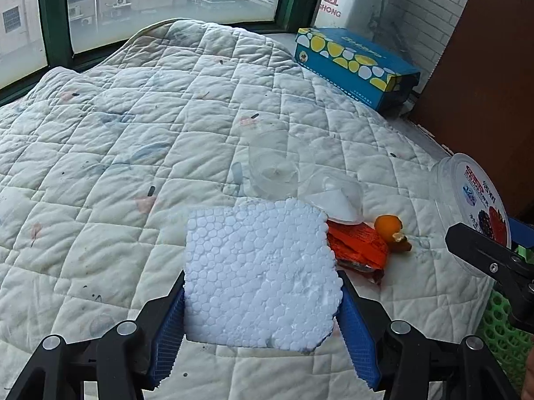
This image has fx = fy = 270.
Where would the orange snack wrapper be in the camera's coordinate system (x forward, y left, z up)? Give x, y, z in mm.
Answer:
(225, -83, -38)
